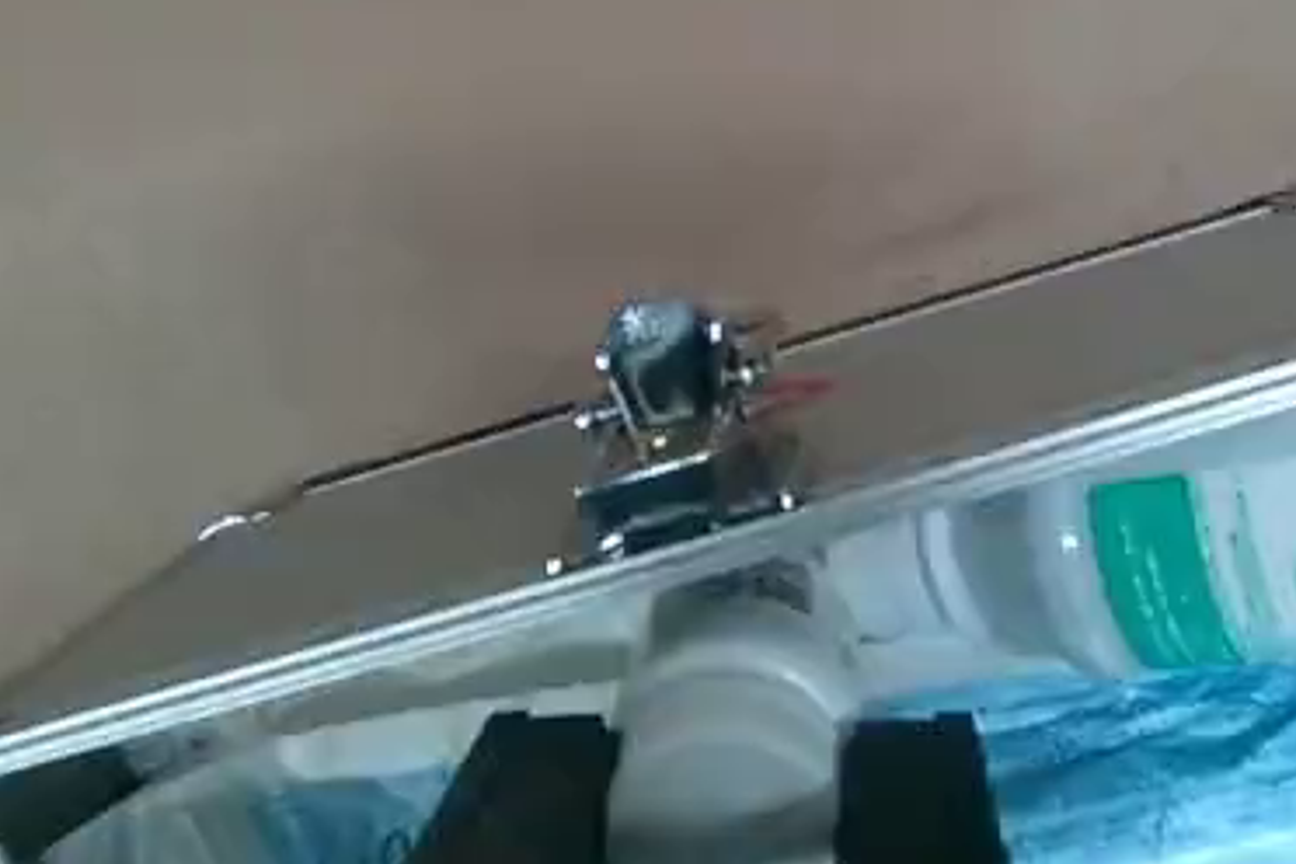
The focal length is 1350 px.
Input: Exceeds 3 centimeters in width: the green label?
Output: no
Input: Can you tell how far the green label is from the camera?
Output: 17.5 centimeters or so.
